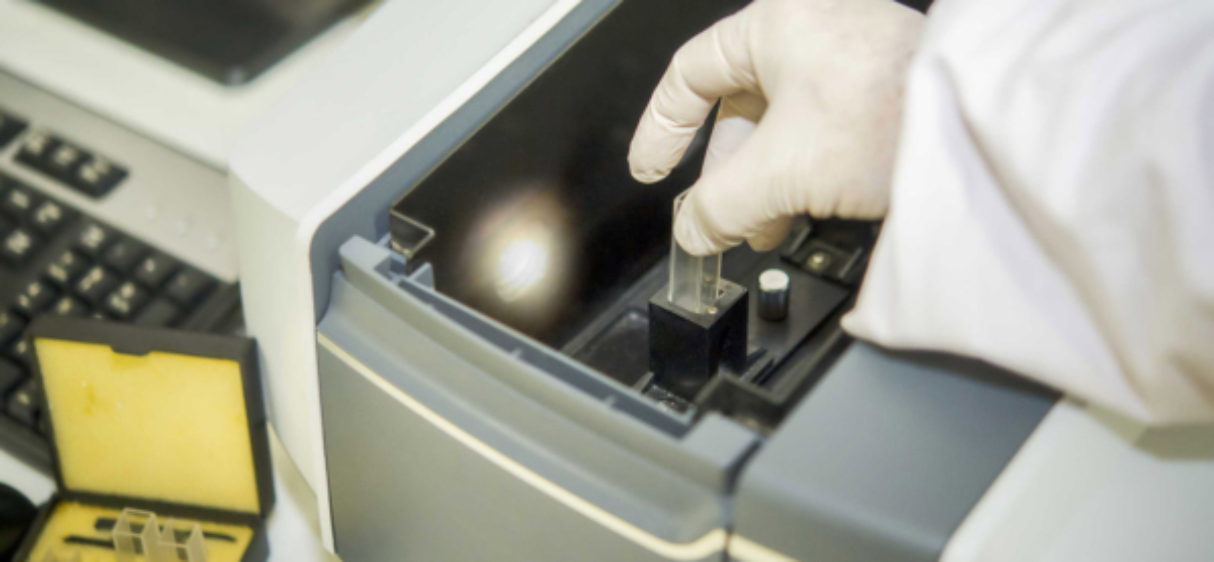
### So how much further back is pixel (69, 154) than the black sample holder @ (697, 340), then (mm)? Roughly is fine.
128 mm

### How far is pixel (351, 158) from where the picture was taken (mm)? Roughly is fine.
384 mm

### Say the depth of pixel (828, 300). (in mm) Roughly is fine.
471 mm

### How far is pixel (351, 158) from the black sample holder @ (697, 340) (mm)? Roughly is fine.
100 mm

